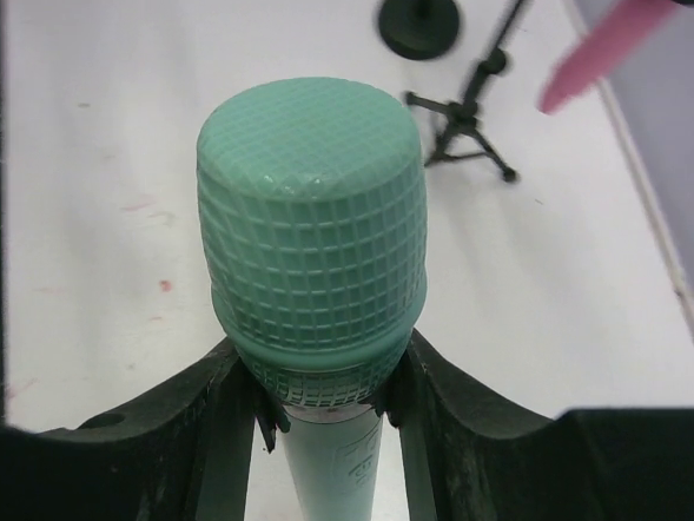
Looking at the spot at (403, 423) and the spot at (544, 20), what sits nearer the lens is the spot at (403, 423).
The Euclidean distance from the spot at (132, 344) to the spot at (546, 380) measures 422mm.
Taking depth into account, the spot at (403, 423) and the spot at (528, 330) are 412mm apart.
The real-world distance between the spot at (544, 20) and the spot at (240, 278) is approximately 671mm.
